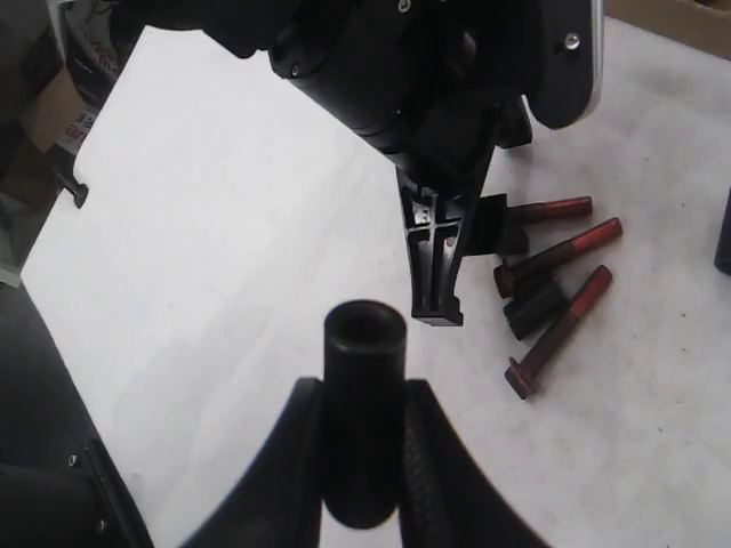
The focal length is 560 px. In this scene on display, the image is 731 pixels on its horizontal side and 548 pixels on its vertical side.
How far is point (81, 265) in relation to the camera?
54.5 centimetres

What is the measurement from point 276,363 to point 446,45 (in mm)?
254

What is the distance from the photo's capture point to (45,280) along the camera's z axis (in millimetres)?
567

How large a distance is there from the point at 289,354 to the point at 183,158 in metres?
0.237

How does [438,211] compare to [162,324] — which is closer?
[438,211]

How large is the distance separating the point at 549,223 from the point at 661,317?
7.5 centimetres

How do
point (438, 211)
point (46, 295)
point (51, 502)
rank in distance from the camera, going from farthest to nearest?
1. point (46, 295)
2. point (51, 502)
3. point (438, 211)

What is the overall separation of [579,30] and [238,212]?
342 millimetres

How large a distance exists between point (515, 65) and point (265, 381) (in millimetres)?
284

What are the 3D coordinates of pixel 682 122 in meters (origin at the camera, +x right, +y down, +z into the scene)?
(0.162, -0.067, 0.305)

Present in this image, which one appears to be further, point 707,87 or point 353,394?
point 707,87

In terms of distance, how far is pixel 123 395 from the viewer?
45.7 cm

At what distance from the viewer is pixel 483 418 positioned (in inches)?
12.07

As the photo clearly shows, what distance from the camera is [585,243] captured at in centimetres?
29.8

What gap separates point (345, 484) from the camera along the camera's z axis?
0.106m

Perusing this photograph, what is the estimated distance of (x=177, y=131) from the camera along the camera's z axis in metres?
0.538

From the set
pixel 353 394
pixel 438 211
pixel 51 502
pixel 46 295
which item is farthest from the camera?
pixel 46 295

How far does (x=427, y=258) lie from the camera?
25.9 centimetres

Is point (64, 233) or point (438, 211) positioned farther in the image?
point (64, 233)

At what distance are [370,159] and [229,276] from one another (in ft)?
0.480

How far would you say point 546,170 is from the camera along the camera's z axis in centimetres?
33.6

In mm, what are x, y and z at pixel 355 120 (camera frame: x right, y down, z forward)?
(-10, -49, 215)

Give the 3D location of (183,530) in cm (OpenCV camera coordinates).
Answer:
(-13.5, 19.3, 38.6)
